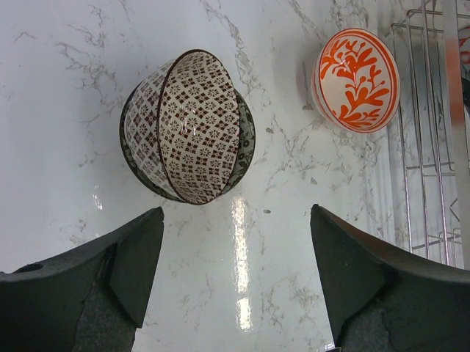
**Locate a grey-brown patterned bowl and estimate the distance from the camera (millimetres).**
[187, 135], 273 mm

**Tell me whether the red-orange bowl at pixel [356, 80] is left or right of the end effector.**
Right.

